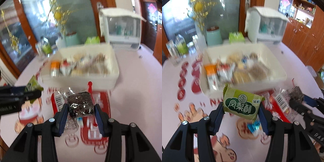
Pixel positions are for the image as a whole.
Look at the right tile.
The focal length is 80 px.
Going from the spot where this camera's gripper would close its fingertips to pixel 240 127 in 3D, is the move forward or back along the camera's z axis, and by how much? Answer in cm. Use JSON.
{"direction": "forward", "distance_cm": 10.1}

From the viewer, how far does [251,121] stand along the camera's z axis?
244mm

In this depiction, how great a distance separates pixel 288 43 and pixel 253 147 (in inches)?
91.29

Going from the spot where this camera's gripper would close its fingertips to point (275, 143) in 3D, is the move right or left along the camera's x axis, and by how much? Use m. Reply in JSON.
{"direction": "right", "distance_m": 0.033}

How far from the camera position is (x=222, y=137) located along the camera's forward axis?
0.659ft

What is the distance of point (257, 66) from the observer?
331 mm

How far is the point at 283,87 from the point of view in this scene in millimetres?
337

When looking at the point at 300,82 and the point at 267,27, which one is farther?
the point at 267,27

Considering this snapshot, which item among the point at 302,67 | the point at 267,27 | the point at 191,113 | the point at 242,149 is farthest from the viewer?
the point at 302,67

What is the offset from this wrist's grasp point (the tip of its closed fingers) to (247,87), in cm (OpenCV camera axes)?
(2.0, -1.8, 11.8)

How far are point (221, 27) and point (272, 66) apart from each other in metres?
0.49

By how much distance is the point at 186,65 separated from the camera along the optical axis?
1.226ft

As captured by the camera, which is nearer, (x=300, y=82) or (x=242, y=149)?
(x=242, y=149)

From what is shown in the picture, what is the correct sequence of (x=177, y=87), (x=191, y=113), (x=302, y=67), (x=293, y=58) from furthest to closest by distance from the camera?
1. (x=293, y=58)
2. (x=302, y=67)
3. (x=177, y=87)
4. (x=191, y=113)

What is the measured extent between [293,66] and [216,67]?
0.48 meters

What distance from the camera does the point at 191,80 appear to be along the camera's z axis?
31.8cm

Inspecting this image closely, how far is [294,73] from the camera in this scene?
403mm

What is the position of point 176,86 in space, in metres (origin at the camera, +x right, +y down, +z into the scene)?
(-0.344, 0.022, 0.290)

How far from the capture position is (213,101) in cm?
27.3

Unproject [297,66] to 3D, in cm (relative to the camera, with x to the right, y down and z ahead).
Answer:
(40.3, -11.2, 45.0)

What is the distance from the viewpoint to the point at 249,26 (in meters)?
0.45

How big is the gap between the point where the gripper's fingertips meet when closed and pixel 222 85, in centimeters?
16.9

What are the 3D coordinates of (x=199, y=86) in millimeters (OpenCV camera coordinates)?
(-195, 23, 304)

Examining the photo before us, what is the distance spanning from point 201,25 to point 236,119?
2.067 ft

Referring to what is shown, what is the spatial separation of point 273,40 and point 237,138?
61.0 centimetres

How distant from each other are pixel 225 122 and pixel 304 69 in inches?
24.26

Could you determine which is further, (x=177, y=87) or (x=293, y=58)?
(x=293, y=58)
